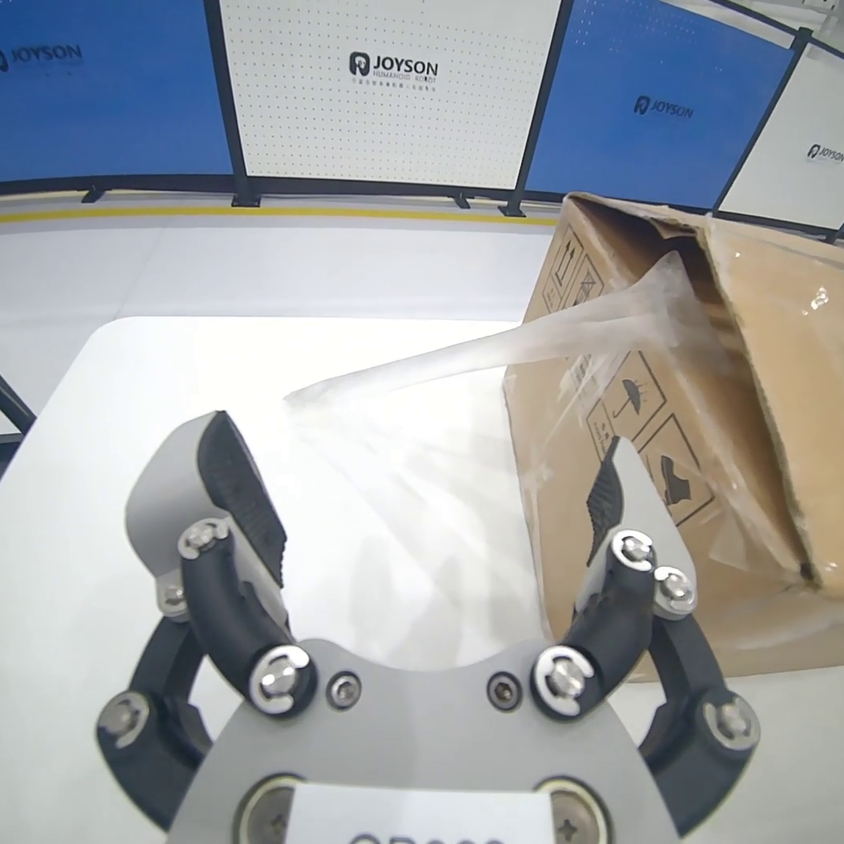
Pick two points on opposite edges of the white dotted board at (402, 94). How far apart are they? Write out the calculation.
True size ≈ 144.6 cm
Edge pixels: (233, 94), (537, 94)
Apparent size = 537 - 233 = 304 px
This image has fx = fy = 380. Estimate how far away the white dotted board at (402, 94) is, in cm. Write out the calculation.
Distance = focal length * true size / apparent size = 380 * 144.6 / 304 = 180.8 cm
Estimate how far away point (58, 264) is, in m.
1.450
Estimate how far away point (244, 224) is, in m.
1.812
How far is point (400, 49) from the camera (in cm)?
161.2
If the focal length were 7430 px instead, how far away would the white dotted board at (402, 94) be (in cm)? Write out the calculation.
Distance = focal length * true size / apparent size = 7430 * 144.6 / 304 = 3534.1 cm
